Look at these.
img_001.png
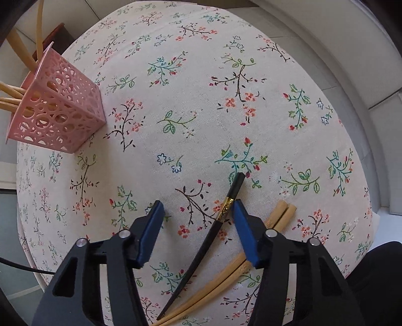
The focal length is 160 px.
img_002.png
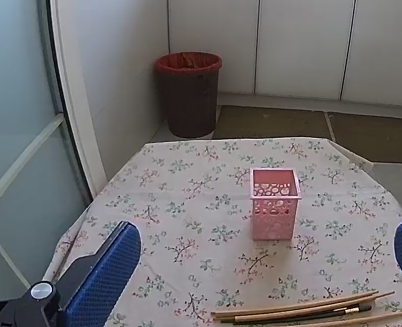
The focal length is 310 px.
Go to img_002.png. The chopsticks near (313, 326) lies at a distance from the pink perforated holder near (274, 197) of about 19.9 centimetres.
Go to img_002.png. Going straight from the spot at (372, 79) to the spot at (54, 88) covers 129.5 centimetres.
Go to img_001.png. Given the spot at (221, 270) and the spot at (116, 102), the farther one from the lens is the spot at (116, 102).
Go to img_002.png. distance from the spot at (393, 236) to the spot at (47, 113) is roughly 65.2 centimetres
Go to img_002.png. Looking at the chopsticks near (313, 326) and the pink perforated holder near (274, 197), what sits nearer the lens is the chopsticks.
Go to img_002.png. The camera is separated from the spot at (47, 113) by 50.0 centimetres.
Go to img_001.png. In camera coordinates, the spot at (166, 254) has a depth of 12.3 centimetres.
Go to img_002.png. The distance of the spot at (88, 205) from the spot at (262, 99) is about 102.5 centimetres.
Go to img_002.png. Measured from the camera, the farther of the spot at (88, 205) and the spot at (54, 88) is the spot at (88, 205).
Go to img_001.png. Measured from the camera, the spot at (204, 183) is 12.6 centimetres away.
